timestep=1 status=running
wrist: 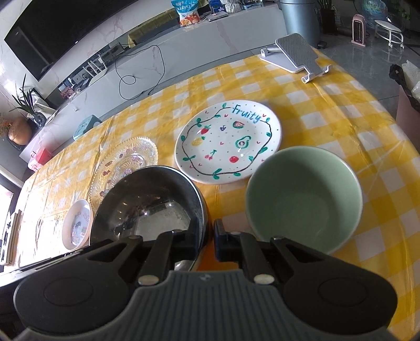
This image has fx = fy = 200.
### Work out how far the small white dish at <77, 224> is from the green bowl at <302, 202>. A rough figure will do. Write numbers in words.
thirteen inches

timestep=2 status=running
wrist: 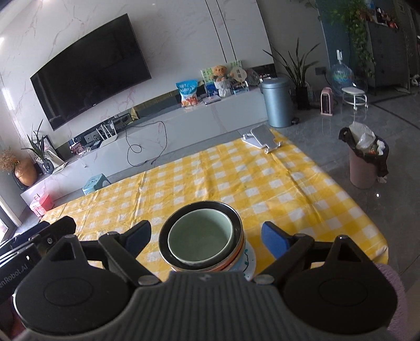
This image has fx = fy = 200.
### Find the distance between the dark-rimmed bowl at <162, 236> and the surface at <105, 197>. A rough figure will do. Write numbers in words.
nineteen inches

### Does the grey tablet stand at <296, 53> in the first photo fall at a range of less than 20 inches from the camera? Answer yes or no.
yes

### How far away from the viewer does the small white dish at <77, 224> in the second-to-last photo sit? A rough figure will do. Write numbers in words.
eleven inches

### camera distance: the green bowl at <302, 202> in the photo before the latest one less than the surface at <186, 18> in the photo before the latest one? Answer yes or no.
yes

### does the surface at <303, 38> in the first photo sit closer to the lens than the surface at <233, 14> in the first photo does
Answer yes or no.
yes

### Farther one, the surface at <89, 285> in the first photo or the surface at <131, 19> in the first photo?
the surface at <131, 19> in the first photo

